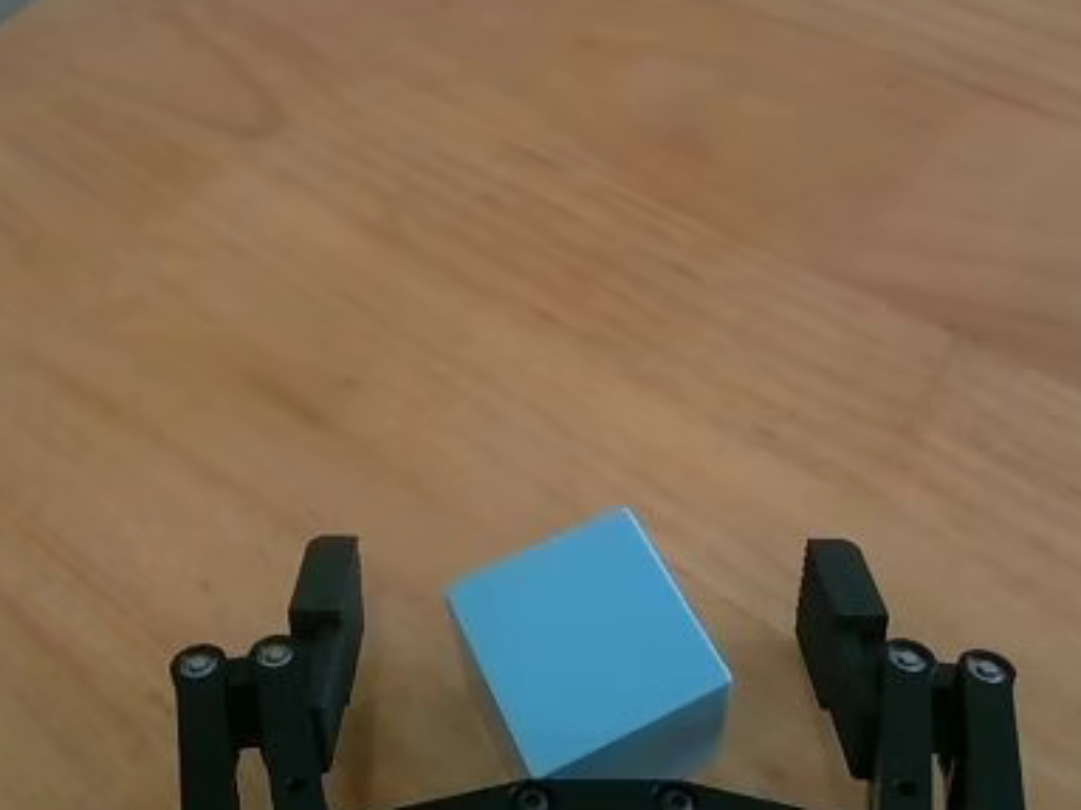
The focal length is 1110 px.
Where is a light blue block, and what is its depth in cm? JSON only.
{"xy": [611, 681], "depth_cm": 14.7}
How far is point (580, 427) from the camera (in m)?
0.21
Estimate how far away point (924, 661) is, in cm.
14.3
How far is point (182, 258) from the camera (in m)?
0.25
